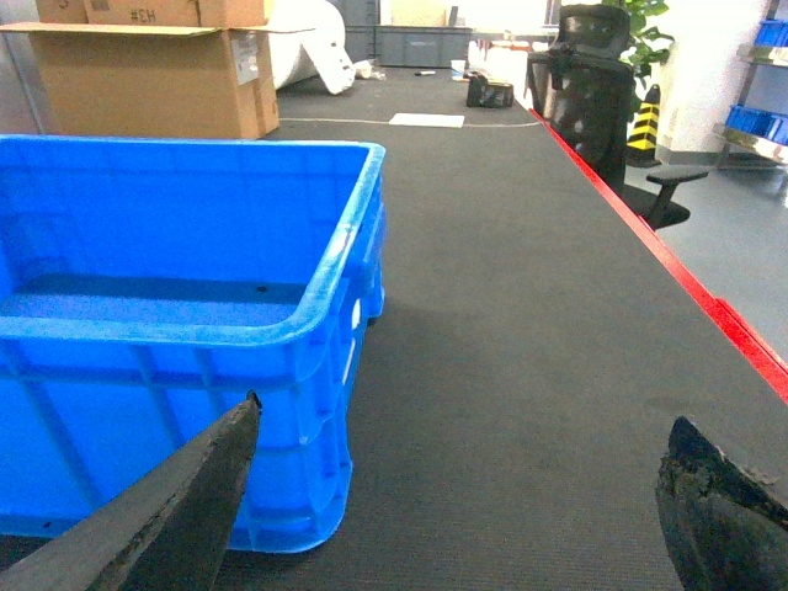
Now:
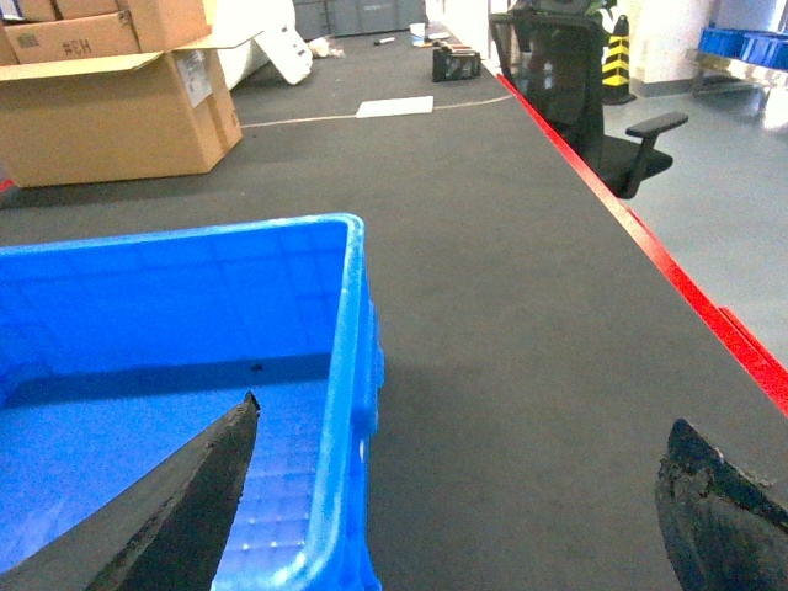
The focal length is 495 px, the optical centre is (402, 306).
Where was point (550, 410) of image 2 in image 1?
[540, 355]
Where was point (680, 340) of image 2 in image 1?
[674, 318]
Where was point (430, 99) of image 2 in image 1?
[461, 117]
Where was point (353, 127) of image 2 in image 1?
[385, 130]
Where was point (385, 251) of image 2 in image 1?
[400, 223]
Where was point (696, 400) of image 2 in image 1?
[682, 364]
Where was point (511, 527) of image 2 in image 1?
[487, 438]
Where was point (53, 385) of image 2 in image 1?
[68, 281]
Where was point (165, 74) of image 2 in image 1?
[219, 48]
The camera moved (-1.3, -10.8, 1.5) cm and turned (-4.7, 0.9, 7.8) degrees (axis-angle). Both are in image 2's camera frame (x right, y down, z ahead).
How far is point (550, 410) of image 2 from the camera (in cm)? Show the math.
In image 1: (540, 355)
Lens distortion: small
With the camera's turn undone = (540, 355) rotated by (4.7, -0.9, -7.8) degrees = (534, 296)
Parallax in y = 296 − 410 = -114 px
Pixels from centre = 296 − 306 = -10 px
Depth = (focal length × move down − pixels from centre × move ahead) / parallax = (495 × (-10.8) − (-10) × 1.5) / (-114) = (-5346 − (-15)) / (-114) = -5331 / (-114) = 46.8 cm
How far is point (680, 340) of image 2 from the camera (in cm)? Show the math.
In image 1: (674, 318)
Lens distortion: small
With the camera's turn undone = (674, 318) rotated by (4.7, -0.9, -7.8) degrees = (662, 241)
Parallax in y = 241 − 340 = -99 px
Pixels from centre = 241 − 306 = -65 px
Depth = (focal length × move down − pixels from centre × move ahead) / parallax = (495 × (-10.8) − (-65) × 1.5) / (-99) = (-5346 − (-97.5)) / (-99) = -5248.5 / (-99) = 53.0 cm
